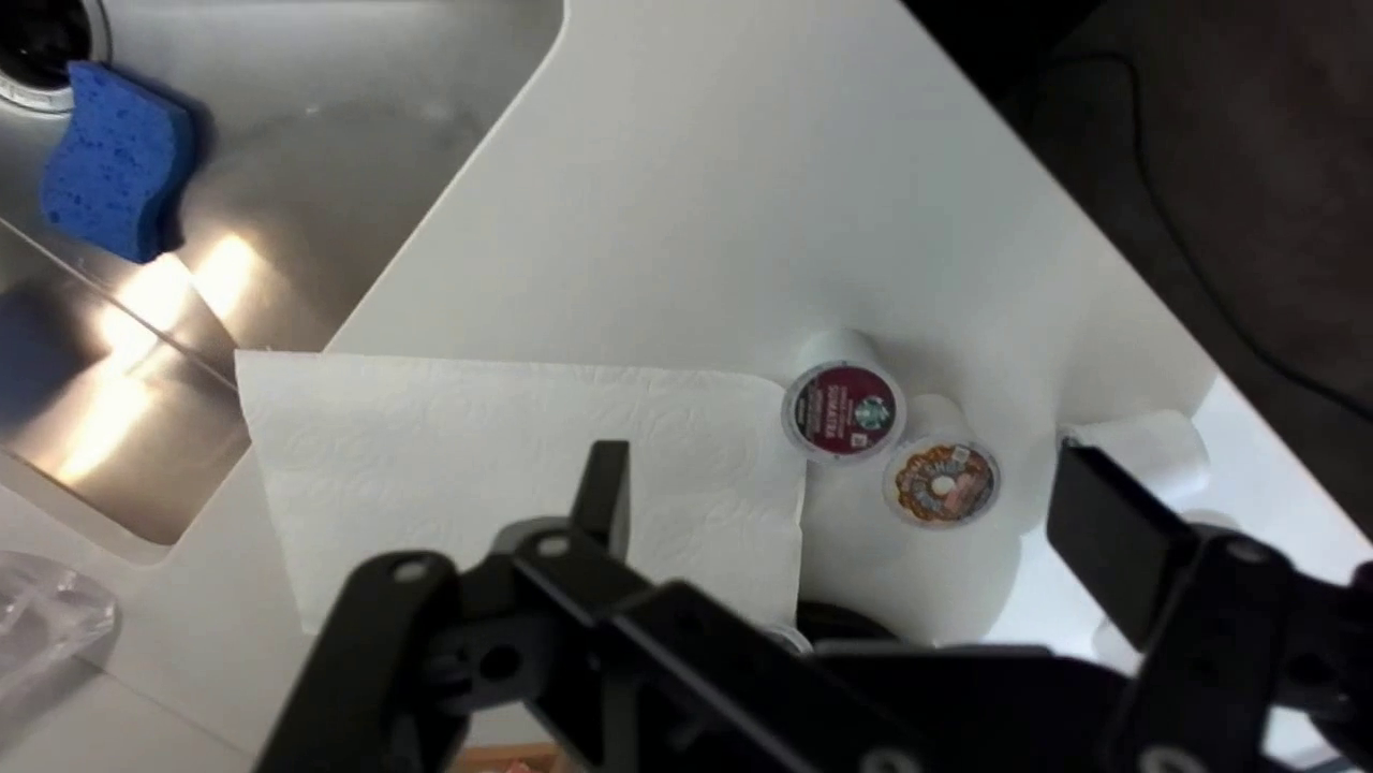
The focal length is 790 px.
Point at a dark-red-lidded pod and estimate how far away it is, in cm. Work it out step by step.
Pixel: (844, 411)
Opposite edges: (844, 330), (844, 463)
Size in pixels = 463 - 330 = 133 px
Actual size ≈ 5.7 cm
Distance = focal length · actual size / size in pixels = 790 · 5.7 / 133 = 33.9 cm
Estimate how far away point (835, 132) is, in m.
0.308
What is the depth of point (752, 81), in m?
0.302
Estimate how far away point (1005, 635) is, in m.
0.416
